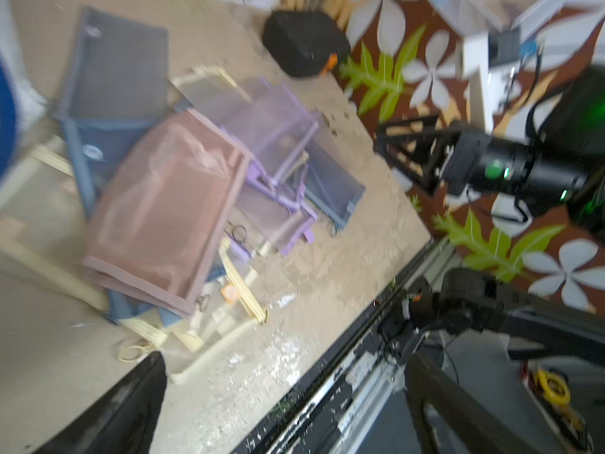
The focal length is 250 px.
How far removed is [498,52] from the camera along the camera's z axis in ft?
0.820

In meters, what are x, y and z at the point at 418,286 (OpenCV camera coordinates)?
(0.244, 0.117, 0.559)

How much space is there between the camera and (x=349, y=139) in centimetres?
64.0

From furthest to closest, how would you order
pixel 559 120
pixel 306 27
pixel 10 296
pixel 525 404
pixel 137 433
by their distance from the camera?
pixel 525 404 → pixel 306 27 → pixel 559 120 → pixel 10 296 → pixel 137 433

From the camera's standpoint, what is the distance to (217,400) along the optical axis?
0.286 metres

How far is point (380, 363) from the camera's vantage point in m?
0.435

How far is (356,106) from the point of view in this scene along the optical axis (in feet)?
2.585

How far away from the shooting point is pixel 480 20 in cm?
49.9

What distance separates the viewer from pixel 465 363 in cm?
55.7

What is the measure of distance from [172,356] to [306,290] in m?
0.204

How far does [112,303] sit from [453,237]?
2.513ft

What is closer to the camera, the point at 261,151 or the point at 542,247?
the point at 261,151

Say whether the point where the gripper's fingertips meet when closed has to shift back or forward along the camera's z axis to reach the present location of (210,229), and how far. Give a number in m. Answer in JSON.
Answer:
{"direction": "forward", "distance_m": 0.214}

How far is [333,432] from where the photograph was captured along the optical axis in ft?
1.139

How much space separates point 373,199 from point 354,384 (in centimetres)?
36.2

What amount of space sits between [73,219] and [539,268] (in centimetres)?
87.1

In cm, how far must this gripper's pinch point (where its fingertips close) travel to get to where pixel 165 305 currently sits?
21.4

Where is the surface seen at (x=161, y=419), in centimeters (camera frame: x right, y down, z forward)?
(-14.5, 18.3, 25.2)

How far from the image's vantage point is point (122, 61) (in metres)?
0.361

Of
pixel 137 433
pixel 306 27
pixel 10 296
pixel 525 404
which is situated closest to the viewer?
pixel 137 433

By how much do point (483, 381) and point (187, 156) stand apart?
27.79 inches

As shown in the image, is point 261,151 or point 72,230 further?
point 261,151

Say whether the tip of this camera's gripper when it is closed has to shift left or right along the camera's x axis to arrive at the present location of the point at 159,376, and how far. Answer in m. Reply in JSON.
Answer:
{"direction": "left", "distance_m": 0.045}

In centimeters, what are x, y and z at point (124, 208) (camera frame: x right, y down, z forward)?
(-19.0, -1.8, 25.9)

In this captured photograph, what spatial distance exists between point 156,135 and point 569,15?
707mm

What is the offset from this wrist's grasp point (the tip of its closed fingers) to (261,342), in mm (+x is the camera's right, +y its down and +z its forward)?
(-49, 95, 243)

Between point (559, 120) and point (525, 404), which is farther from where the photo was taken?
point (525, 404)
